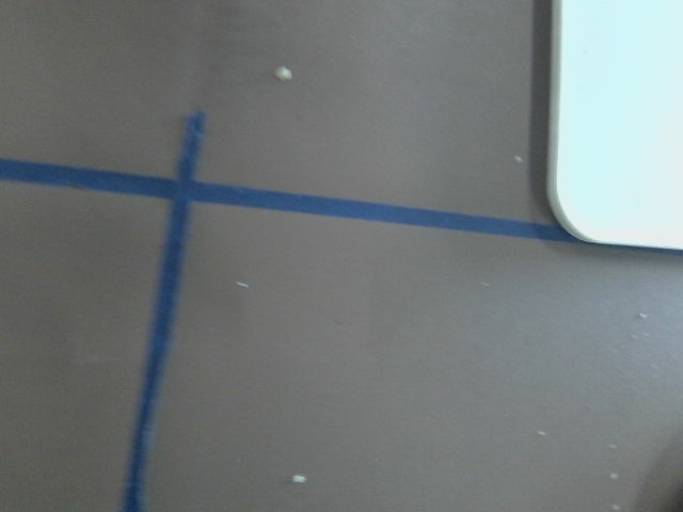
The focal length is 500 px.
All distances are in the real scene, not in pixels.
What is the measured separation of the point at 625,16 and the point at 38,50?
0.34 m

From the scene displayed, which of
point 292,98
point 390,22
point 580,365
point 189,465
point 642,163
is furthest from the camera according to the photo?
point 642,163

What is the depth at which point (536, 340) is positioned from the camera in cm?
29.2

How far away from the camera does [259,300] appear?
0.24 metres

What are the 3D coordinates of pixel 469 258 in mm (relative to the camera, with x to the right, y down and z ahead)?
(72, 0, 282)

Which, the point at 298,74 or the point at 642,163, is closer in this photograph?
the point at 298,74

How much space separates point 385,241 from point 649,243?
178 mm

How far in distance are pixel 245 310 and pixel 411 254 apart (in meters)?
0.09

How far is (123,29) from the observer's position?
0.23m

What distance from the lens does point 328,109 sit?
263 mm

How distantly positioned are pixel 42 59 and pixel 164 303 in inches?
4.85

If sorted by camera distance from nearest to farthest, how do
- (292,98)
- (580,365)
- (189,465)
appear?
(189,465) → (292,98) → (580,365)

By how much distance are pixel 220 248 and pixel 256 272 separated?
2.1cm

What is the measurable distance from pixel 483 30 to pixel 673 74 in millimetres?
146

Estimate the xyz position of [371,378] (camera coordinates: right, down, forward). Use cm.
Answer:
(1.6, 6.3, 26.0)

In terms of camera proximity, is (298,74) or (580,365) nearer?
(298,74)

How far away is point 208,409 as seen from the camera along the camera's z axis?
0.23 m

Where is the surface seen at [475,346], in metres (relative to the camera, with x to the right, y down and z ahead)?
(0.075, 0.049, 0.280)

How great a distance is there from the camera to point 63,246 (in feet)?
0.72

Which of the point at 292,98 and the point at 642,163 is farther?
the point at 642,163

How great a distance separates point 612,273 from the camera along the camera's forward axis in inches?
12.30

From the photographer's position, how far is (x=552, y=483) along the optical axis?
290 millimetres

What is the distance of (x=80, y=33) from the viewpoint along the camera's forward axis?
229 millimetres
